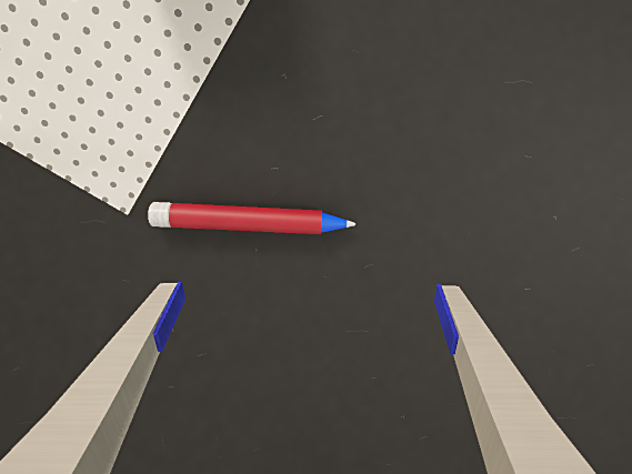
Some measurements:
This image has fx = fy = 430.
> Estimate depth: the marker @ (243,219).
about 9.6 in
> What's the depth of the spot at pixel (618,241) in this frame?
about 10.3 in
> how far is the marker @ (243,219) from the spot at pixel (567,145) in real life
about 7.3 in
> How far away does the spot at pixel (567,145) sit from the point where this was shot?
about 9.3 in
